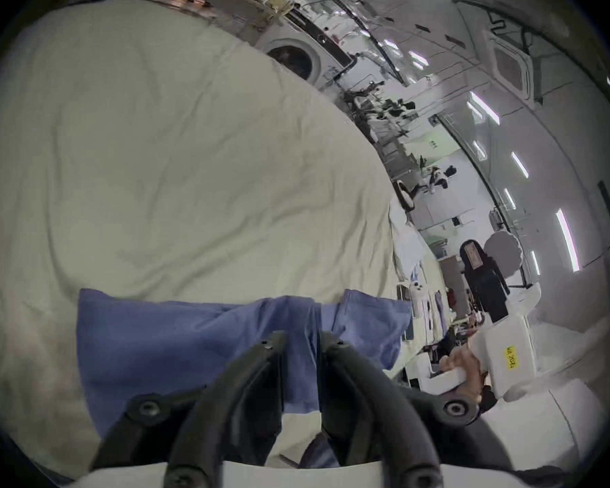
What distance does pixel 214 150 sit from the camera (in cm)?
22.0

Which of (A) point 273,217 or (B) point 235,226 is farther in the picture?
(A) point 273,217

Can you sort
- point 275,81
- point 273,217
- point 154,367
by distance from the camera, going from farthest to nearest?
point 275,81 → point 273,217 → point 154,367

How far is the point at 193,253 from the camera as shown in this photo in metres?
0.17

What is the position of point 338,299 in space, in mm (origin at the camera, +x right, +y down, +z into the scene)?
(56, 91, 308)

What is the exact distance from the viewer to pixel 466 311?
95.48 inches

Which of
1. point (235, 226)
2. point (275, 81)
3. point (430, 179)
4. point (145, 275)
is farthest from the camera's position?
point (430, 179)

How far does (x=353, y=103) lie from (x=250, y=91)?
6.63m

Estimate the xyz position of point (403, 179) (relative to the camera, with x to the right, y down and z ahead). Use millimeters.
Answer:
(2596, -1709, 4567)

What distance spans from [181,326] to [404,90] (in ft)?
24.86

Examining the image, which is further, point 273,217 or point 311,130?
point 311,130

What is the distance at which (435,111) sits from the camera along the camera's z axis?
4649 millimetres

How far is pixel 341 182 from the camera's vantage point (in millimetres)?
471

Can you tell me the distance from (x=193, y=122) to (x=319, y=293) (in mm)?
305

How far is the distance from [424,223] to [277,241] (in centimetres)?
491.2

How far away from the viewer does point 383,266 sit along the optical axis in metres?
0.48

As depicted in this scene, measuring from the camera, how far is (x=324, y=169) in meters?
0.43

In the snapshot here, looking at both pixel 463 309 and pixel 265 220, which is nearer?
pixel 265 220

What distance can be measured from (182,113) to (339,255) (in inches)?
13.48

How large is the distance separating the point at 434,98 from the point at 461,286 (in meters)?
5.92

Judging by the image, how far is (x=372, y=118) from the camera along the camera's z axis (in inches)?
142.66

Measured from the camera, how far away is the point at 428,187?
3.38 metres

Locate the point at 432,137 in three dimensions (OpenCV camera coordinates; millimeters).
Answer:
(3448, -2877, 4020)
